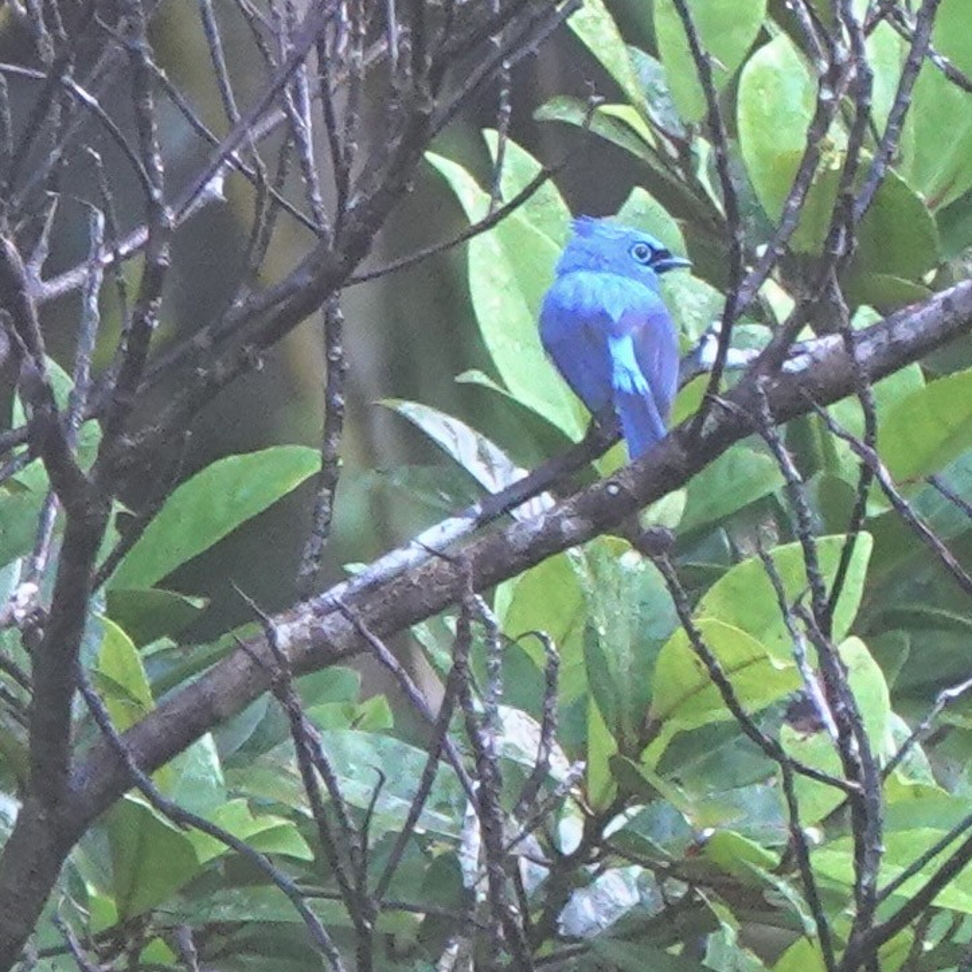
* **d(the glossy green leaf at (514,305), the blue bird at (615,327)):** 5.0 cm
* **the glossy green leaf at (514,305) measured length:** 12.2 cm
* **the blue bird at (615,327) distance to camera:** 110.1 cm
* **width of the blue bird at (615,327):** 5.3 cm
